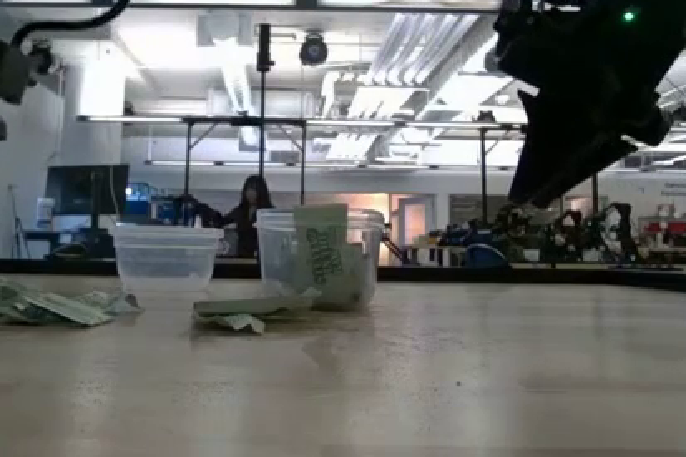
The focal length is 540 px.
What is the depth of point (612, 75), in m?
0.307
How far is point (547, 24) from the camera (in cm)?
36.7
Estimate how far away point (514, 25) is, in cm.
37.3
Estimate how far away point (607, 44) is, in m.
0.344
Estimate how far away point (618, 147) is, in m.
0.383
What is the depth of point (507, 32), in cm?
37.6
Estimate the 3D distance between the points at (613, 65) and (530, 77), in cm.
7.3
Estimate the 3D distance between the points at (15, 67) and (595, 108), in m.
0.338
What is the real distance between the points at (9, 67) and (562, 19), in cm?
35.9
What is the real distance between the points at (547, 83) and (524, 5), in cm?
9.2
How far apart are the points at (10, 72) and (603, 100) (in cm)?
34.3
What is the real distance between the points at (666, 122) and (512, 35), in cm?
13.8
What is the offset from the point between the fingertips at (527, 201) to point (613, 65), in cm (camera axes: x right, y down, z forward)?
2.7, -8.6, -6.1
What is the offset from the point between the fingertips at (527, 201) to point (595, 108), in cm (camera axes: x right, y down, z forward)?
-0.8, -5.2, -10.0
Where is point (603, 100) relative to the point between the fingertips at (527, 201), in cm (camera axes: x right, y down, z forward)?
-0.3, -5.7, -10.0
